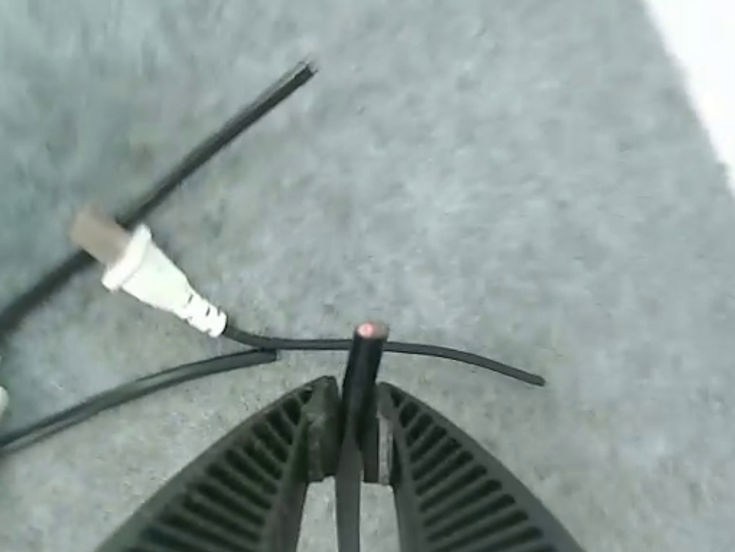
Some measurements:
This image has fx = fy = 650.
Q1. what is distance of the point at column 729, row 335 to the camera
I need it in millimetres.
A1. 291 mm

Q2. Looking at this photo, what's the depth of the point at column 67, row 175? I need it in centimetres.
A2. 20.7 cm

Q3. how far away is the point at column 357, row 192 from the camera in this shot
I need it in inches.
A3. 9.4 in

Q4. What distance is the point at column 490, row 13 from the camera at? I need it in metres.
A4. 0.259 m

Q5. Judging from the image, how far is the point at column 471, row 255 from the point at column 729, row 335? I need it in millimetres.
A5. 137 mm

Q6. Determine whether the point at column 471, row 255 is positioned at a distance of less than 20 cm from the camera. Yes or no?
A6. No

